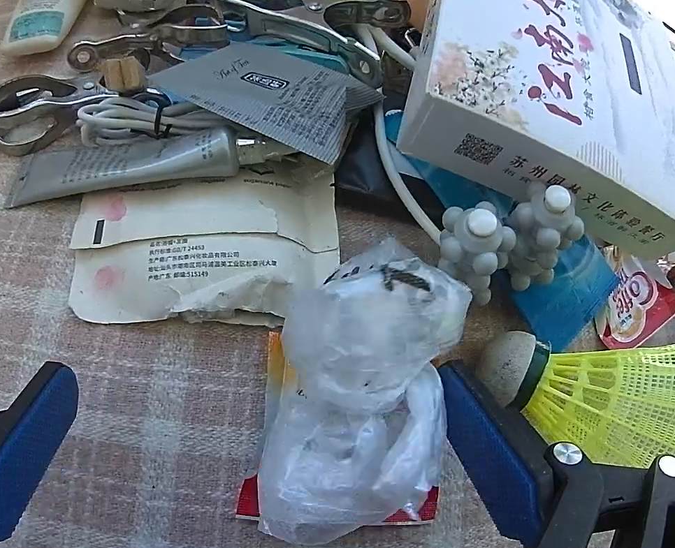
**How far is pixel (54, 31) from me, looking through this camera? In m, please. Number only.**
0.160

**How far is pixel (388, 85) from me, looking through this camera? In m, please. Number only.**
0.189

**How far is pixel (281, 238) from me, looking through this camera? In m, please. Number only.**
0.136

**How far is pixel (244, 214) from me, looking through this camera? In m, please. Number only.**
0.136

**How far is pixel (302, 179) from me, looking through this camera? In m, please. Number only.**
0.152

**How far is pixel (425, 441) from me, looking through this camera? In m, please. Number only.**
0.097

